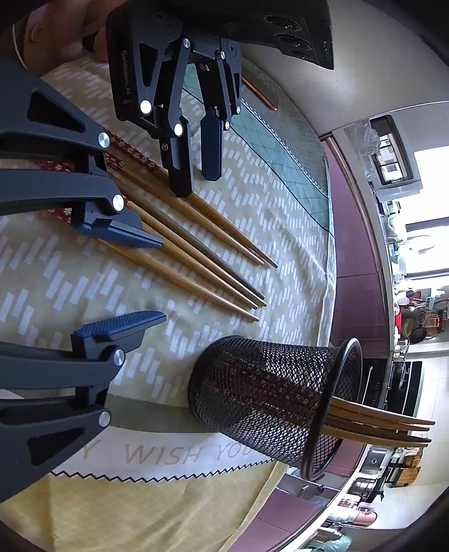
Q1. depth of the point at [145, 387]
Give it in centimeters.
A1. It's about 11.5 cm away.

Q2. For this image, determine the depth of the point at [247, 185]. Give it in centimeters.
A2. About 19.9 cm.

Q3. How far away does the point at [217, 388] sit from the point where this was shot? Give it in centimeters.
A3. 11.9 cm or so.

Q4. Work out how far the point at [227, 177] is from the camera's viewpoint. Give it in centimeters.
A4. Estimated at 18.3 cm.

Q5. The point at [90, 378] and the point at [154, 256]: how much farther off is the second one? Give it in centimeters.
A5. 7.0 cm behind.

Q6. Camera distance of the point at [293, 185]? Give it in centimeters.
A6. I'd say 26.8 cm.

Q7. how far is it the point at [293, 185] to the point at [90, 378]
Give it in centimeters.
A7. Roughly 31.2 cm.

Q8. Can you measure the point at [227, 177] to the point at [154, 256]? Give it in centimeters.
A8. Best guess: 10.9 cm.

